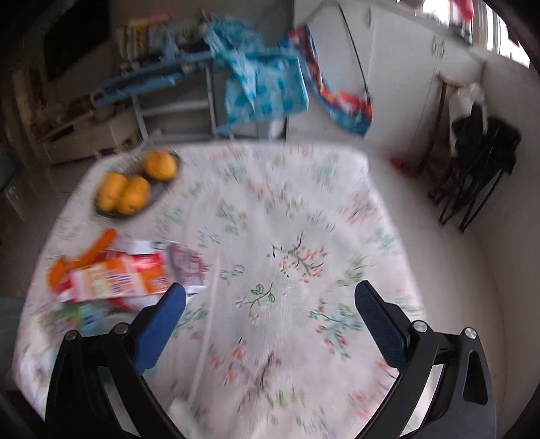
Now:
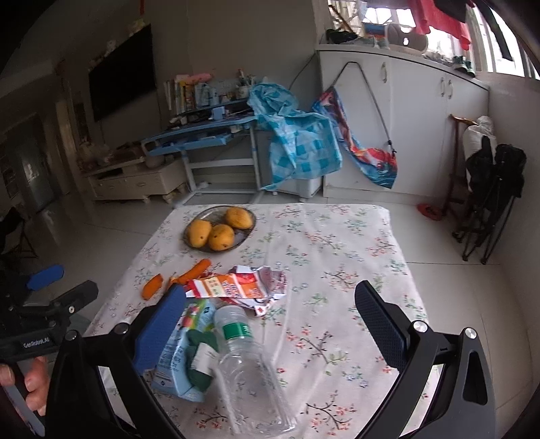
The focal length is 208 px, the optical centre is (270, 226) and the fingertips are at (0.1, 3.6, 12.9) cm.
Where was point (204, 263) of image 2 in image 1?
[108, 235]
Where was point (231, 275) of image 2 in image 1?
[122, 260]
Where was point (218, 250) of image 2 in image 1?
[127, 214]
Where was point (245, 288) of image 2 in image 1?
[146, 278]
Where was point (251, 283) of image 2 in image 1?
[155, 269]
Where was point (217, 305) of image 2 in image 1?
[105, 311]
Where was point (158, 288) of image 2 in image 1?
[63, 274]
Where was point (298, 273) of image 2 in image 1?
[232, 247]
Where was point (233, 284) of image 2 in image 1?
[126, 274]
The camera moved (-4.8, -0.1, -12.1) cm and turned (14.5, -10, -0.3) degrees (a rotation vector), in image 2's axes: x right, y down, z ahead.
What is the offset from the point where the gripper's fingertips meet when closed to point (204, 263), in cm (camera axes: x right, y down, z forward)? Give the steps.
Match in image 1: (108, 235)
Lens distortion: too large to triangulate
Estimated depth ≈ 33.6 cm
Right of the camera ≈ -11.1 cm
Down from the camera ≈ 6.2 cm
Offset = (right, down, depth) − fingertips = (-11.1, 6.2, 33.6) − (0.1, 3.6, 12.9) = (-11.2, 2.6, 20.7) cm
Is that point where the fingertips would close? no
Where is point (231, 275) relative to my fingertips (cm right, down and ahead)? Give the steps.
Match in image 1: (122, 260)
Lens distortion: too large to triangulate
Estimated depth ≈ 27.4 cm
Right of the camera ≈ -5.3 cm
Down from the camera ≈ 6.7 cm
Offset = (right, down, depth) − fingertips = (-5.3, 6.7, 27.4) − (0.1, 3.6, 12.9) = (-5.4, 3.1, 14.5) cm
Is that point where the fingertips would close? no
